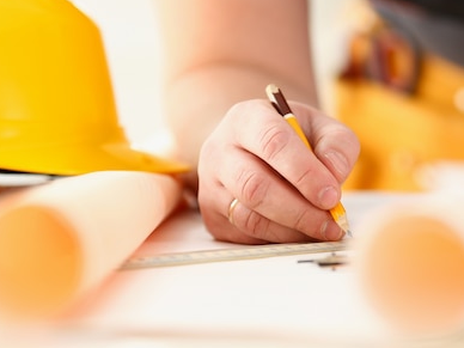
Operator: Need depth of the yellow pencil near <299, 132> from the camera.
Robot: 23.4 inches
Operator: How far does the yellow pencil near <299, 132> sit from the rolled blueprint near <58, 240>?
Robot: 8.0 inches
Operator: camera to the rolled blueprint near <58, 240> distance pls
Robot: 17.3 inches
